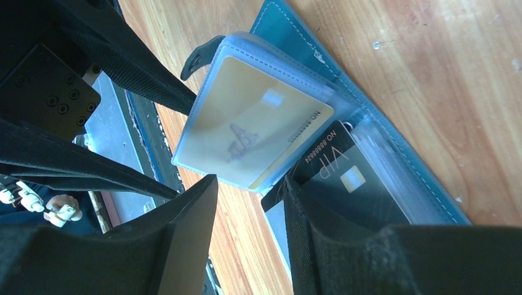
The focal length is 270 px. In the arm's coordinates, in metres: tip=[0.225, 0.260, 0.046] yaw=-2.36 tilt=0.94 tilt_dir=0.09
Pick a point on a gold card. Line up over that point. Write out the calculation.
Gold card: at (258, 117)
Going straight down, the gripper lands at: (262, 174)
Gap right in the image ≈ 0.011 m
Gap up in the image ≈ 0.038 m
Image right, in the arm's axes = (cos(yaw), sin(yaw)) = (cos(-2.36), sin(-2.36)) = (-0.710, -0.704)
Image up, in the arm's axes = (-sin(yaw), cos(yaw)) = (0.704, -0.710)
Move = gap right · image right + gap up · image up = 0.011 · (-0.710, -0.704) + 0.038 · (0.704, -0.710) = (0.019, -0.035) m
New position = tip + move = (0.225, 0.260) + (0.019, -0.035) = (0.244, 0.225) m
Distance to move = √(0.019² + (-0.035)²) = 0.040 m
Lined up before the move (within 0.02 m)? 0.040 ≥ 0.02, so no
